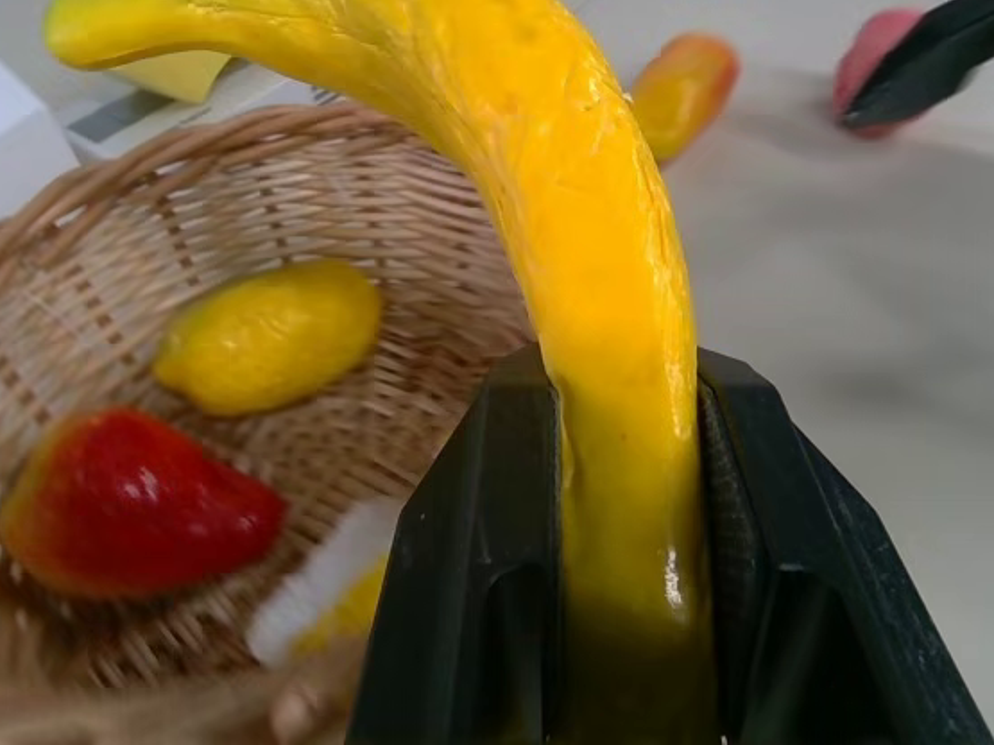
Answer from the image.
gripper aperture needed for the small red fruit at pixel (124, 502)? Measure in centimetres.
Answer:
6.4 cm.
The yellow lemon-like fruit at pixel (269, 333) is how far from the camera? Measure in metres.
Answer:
0.242 m.
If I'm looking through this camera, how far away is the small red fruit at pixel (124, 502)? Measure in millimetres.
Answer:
196 mm.
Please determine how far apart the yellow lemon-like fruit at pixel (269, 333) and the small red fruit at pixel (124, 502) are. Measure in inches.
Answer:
2.7 in.
